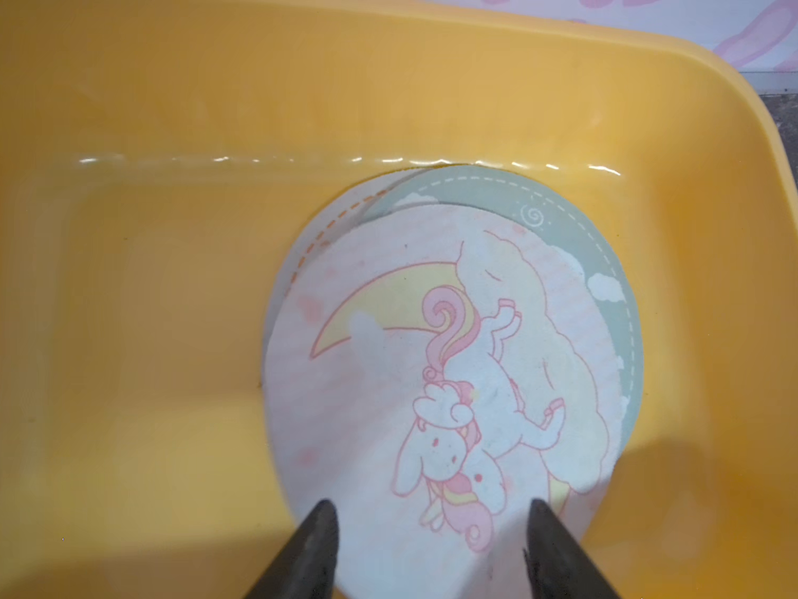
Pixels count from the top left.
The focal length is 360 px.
The moon-print coaster @ (444, 388) lies roughly 7.6 cm from the fingertips.
